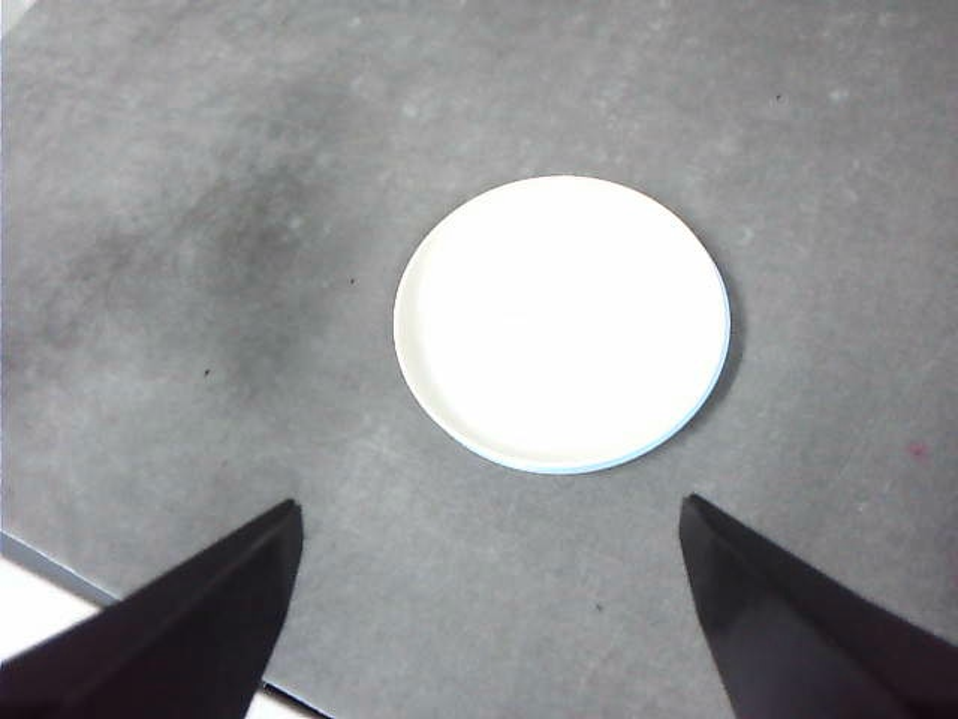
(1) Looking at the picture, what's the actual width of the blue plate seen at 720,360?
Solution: 21.4 cm
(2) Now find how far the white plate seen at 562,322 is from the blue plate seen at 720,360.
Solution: 10.3 cm
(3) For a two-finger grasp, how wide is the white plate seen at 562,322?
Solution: 21.4 cm
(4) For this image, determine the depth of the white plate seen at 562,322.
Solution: 44.5 cm
